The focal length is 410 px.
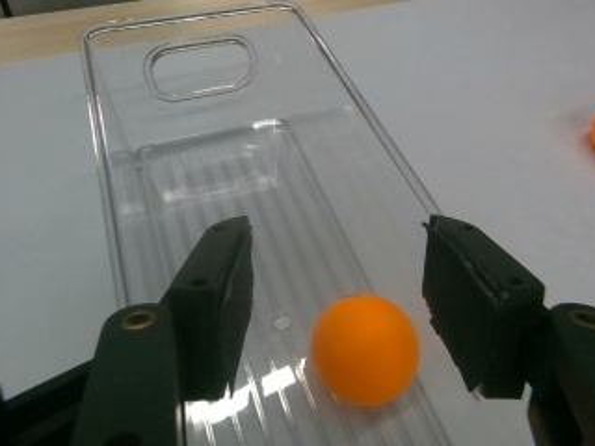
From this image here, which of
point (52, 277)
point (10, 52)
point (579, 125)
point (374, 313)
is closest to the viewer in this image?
point (374, 313)

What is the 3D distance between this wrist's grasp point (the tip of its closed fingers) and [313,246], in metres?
0.092

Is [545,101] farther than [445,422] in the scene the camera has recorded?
Yes

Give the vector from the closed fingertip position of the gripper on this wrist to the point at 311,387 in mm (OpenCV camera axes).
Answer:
(-4, 61, 55)

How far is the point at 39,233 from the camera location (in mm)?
203

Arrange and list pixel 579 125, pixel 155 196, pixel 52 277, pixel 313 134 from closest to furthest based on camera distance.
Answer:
pixel 52 277, pixel 155 196, pixel 313 134, pixel 579 125

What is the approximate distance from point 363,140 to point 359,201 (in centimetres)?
4.7

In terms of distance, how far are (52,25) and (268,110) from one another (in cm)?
21.7

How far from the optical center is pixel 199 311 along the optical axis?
2.74 inches

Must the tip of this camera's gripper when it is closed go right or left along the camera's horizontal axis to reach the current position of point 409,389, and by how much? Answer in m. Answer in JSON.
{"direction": "right", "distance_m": 0.037}

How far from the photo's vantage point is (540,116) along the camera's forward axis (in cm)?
27.2

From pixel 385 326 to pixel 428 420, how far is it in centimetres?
5.3

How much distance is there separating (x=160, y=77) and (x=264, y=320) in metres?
0.181

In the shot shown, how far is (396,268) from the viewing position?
0.202 meters

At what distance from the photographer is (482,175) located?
0.239 metres

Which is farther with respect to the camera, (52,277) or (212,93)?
(212,93)

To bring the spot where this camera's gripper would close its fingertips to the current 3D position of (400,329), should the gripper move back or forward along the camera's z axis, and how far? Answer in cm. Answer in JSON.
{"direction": "forward", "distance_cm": 3.3}

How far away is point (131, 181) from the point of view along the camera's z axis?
0.720ft

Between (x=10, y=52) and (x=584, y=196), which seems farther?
(x=10, y=52)

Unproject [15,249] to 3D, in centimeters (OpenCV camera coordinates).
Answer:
(-13.9, 1.3, 19.8)

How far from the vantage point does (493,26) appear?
0.328 m

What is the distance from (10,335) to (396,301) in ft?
0.571

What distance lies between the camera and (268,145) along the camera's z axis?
241mm

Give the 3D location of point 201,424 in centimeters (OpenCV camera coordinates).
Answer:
(-3.8, 7.9, 15.8)

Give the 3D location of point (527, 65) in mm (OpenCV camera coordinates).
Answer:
(174, -119, 302)

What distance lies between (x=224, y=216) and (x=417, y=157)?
0.397 ft

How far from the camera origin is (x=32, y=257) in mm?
196
